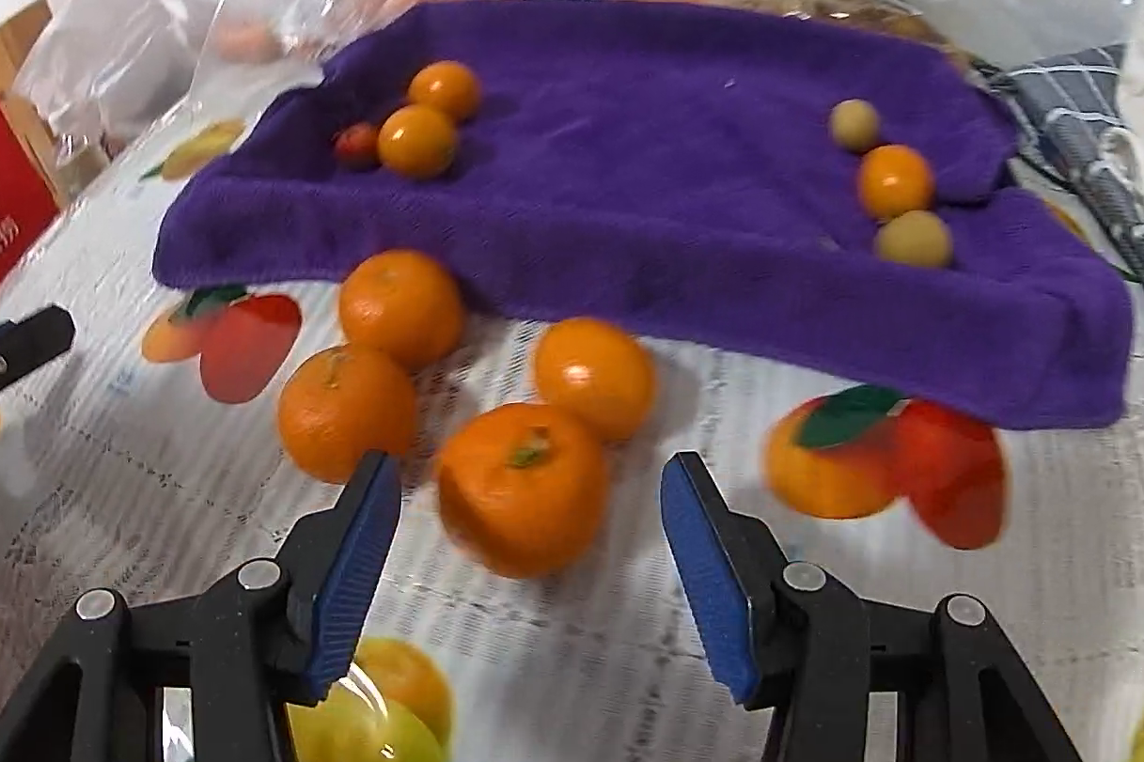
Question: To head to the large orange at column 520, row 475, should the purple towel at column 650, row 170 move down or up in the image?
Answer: down

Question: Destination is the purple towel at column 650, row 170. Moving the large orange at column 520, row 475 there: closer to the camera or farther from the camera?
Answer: farther

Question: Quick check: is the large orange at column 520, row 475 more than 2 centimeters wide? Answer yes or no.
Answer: yes

